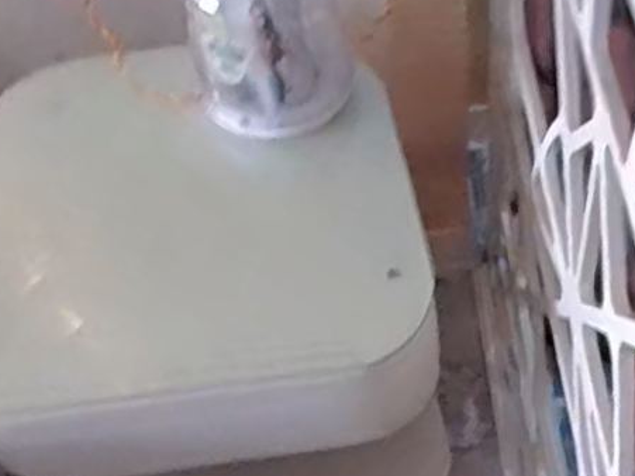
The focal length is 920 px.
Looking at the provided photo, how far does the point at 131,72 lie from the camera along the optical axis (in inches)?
48.64

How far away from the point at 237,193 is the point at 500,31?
0.433 metres

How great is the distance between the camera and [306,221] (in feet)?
4.583

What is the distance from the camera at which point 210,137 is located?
1.286 m

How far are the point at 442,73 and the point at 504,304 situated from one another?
1.564 feet

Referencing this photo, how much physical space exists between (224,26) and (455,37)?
34.9cm

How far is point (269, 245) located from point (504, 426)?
1.572 ft

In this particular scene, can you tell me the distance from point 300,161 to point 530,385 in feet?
1.584

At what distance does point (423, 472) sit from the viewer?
1430mm

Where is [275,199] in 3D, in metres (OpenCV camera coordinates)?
(-0.057, -0.054, 1.371)

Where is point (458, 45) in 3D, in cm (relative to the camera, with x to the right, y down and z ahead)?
(19.6, -26.3, 127.9)

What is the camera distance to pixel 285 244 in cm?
140.8

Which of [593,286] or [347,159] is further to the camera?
[347,159]

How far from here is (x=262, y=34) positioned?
1052 millimetres

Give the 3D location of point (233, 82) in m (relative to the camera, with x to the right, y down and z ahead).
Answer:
(-0.094, -0.179, 1.124)

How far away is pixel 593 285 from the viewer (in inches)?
33.57

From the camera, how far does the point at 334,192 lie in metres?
1.382

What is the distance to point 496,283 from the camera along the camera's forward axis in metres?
1.609

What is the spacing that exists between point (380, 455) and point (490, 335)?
11.30 inches
